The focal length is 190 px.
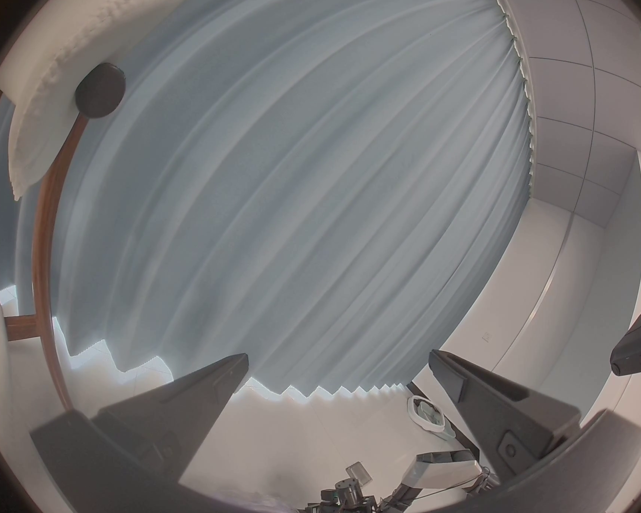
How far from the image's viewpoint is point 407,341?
1.124m

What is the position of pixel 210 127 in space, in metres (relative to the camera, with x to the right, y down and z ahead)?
(-0.229, -0.264, 0.325)

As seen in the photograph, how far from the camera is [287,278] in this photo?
61.3 centimetres

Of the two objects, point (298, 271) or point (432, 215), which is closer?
point (298, 271)

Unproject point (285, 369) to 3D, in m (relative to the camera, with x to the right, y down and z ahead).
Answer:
(-0.155, 0.483, 0.756)

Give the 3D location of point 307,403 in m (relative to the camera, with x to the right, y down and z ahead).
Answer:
(-0.081, 0.756, 0.851)

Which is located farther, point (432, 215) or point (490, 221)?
point (490, 221)

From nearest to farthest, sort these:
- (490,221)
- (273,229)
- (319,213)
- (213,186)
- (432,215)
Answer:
(213,186)
(273,229)
(319,213)
(432,215)
(490,221)

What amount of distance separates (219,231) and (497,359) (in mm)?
2359

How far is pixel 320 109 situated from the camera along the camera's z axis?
0.411 m

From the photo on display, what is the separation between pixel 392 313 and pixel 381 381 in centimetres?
76.9

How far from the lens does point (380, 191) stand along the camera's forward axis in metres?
0.574

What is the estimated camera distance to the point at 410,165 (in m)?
0.564

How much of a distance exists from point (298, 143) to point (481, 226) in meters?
1.250

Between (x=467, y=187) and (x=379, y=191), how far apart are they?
1.918 feet

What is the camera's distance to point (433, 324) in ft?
4.015

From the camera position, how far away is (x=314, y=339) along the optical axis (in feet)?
2.428

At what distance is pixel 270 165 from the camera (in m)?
0.441

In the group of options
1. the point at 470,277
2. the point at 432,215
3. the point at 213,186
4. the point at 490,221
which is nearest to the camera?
the point at 213,186

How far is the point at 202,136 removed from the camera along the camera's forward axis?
12.90 inches

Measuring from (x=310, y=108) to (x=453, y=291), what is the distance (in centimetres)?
132.5

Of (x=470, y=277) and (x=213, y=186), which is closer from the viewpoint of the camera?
(x=213, y=186)

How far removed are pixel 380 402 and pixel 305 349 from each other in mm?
1030
